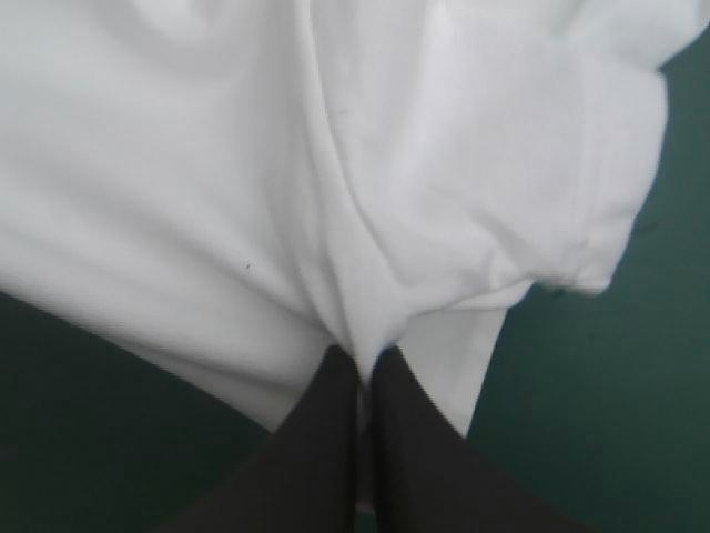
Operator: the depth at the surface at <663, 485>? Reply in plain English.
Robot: I'd say 186 mm.
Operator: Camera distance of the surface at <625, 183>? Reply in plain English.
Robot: I'd say 164 mm.
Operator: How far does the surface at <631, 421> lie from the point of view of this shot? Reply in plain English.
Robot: It's 185 mm away.
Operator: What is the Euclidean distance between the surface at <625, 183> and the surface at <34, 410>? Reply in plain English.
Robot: They're about 220 mm apart.
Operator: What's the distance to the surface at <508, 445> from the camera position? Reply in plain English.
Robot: Its depth is about 190 mm.
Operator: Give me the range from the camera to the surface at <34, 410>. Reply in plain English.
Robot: Approximately 208 mm.
